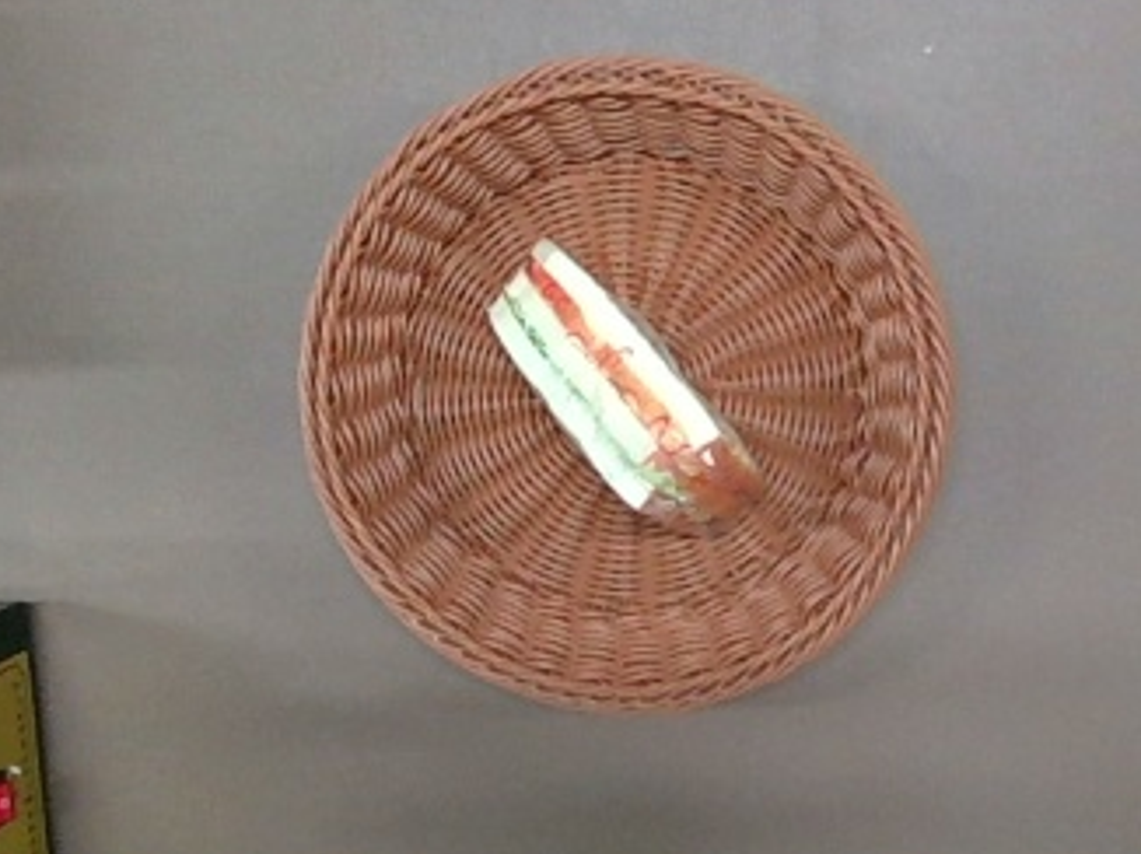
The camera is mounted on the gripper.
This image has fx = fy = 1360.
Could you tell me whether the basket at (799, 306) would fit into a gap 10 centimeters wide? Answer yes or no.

no

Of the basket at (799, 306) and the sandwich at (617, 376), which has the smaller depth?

the sandwich

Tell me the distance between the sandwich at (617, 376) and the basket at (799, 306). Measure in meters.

0.122 meters

